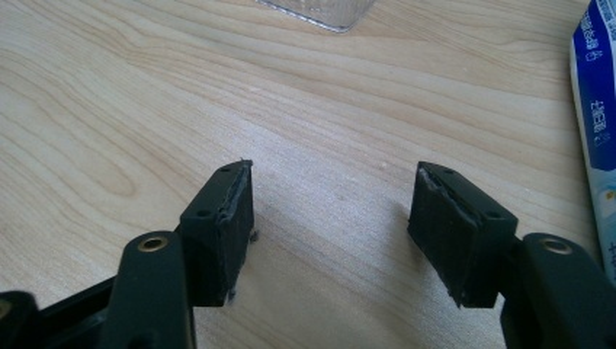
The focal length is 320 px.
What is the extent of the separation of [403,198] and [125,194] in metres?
0.099

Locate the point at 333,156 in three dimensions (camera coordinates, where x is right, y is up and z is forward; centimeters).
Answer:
(1.0, 0.7, 12.1)

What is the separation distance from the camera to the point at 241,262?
0.091 m

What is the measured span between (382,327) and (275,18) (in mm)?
149

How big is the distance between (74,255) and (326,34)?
5.48 inches

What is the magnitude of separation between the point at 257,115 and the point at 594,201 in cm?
12.4

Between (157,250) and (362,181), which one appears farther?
(362,181)

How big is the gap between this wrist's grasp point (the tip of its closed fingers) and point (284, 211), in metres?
0.018

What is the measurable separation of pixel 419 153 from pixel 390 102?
0.027 meters

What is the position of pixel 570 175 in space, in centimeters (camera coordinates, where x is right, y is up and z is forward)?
(9.9, 0.0, 11.7)

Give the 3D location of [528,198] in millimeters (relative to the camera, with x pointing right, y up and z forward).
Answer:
(79, -9, 113)

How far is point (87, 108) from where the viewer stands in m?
0.133

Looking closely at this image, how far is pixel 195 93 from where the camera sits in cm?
13.6

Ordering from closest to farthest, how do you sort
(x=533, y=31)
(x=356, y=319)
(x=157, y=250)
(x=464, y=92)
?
(x=157, y=250) → (x=356, y=319) → (x=464, y=92) → (x=533, y=31)

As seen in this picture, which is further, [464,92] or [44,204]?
[464,92]

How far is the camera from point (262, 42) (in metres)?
0.153

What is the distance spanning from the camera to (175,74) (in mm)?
142

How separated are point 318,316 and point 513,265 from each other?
5.4 cm

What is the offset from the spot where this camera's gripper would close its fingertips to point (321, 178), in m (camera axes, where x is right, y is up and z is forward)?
(-0.004, 0.005, 0.004)

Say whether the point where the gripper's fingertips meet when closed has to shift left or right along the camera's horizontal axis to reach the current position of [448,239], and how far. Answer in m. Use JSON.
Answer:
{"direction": "right", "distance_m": 0.025}

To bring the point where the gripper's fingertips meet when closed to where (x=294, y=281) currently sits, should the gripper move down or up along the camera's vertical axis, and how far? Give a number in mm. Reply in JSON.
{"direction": "down", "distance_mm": 27}

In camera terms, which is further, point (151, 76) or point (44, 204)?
point (151, 76)

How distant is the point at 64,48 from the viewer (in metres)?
0.151

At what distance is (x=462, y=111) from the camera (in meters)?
0.132

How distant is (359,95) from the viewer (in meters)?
0.136

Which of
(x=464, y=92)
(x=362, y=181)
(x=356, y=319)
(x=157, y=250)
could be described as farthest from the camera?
(x=464, y=92)

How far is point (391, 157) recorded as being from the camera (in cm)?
12.1
